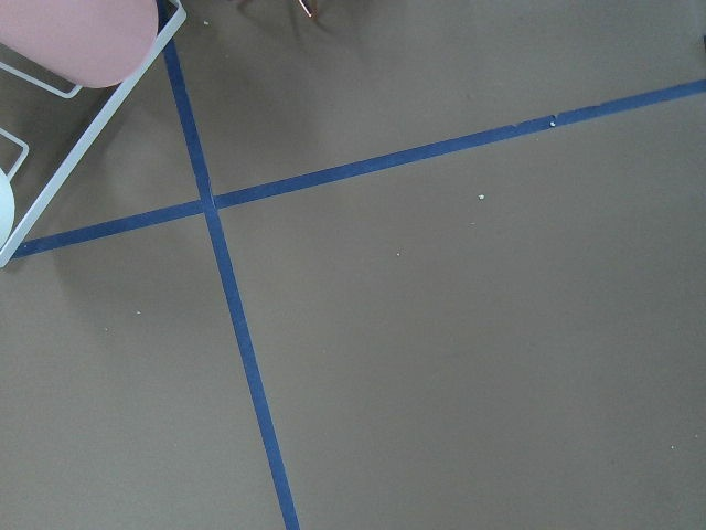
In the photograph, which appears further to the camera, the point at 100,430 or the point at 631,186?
the point at 631,186

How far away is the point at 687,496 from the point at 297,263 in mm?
358

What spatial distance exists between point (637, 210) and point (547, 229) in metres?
0.072

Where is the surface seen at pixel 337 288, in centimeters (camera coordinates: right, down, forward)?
(-1.2, 1.6, 37.8)

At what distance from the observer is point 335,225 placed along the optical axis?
0.376 meters

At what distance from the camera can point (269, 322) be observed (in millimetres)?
375

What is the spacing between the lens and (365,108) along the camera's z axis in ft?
1.233

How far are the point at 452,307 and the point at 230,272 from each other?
0.547ft

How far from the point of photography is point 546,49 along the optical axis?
0.385 metres

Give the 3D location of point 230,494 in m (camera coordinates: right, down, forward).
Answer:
(-0.090, 0.167, 0.376)

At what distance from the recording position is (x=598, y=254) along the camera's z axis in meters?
0.392

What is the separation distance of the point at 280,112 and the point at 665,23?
0.303 metres

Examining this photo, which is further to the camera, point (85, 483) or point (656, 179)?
point (656, 179)

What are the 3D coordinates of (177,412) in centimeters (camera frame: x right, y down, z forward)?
(-12.8, 10.5, 37.2)

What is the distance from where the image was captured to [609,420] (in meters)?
0.396

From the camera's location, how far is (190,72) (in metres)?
0.366

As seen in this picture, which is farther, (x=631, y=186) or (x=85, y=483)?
(x=631, y=186)

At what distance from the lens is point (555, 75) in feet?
1.266

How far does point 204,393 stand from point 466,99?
290 mm

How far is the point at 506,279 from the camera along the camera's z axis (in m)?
0.387

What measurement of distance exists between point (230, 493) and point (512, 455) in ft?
0.701
